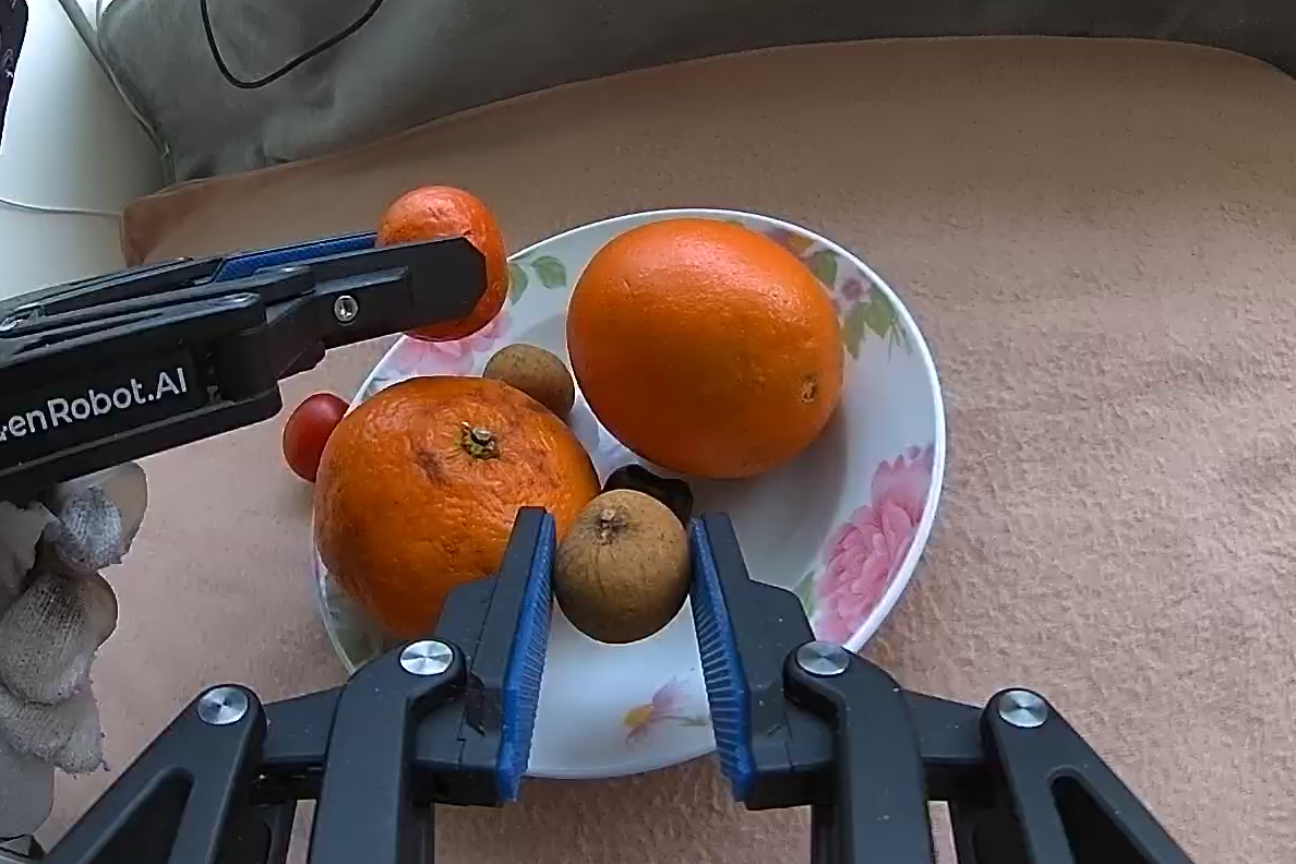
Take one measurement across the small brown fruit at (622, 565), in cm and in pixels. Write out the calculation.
True size ≈ 2.7 cm
Edge pixels: (622, 490), (622, 644)
Size in pixels = 644 − 490 = 154 px
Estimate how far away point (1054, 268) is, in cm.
19.2
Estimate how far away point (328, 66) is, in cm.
36.5
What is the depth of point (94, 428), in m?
0.074
